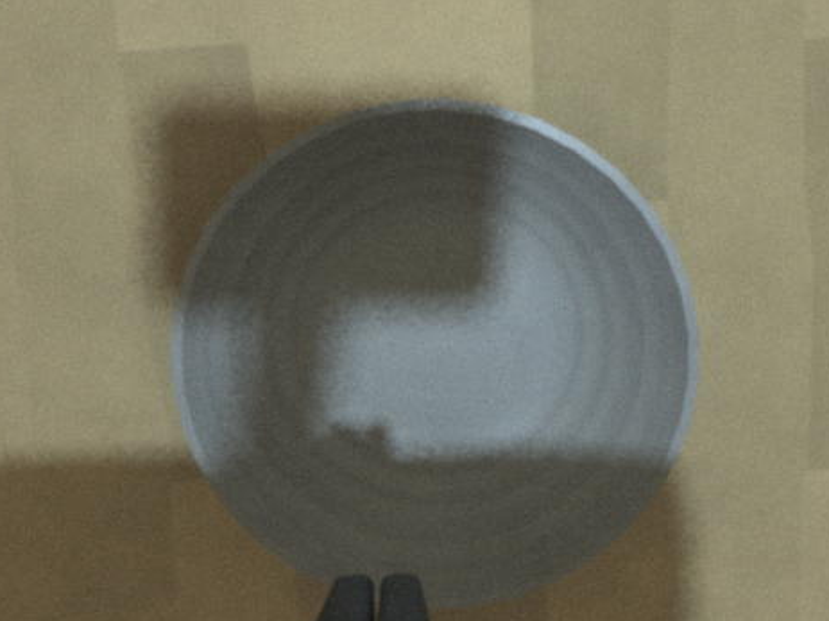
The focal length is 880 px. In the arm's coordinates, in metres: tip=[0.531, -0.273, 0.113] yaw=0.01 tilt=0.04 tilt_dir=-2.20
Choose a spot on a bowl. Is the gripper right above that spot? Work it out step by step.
Bowl: at (435, 351)
Where the gripper would land: (423, 310)
Error right in the image ≈ 0.004 m
Error up in the image ≈ -0.013 m
Image right, in the arm's axes = (cos(yaw), sin(yaw)) = (cos(0.01), sin(0.01)) = (1.000, 0.010)
Image up, in the arm's axes = (-sin(yaw), cos(yaw)) = (-0.010, 1.000)
Move = error right * image right + error up * image up = 0.004 * (1.000, 0.010) + (-0.013) * (-0.010, 1.000) = (0.004, -0.013) m
Target = tip + move = (0.531, -0.273) + (0.004, -0.013) = (0.535, -0.286) m
Length of the move = sqrt(0.004^2 + (-0.013)^2) = 0.014 m
Lined up (within 0.02 m)? 0.014 < 0.02, so yes
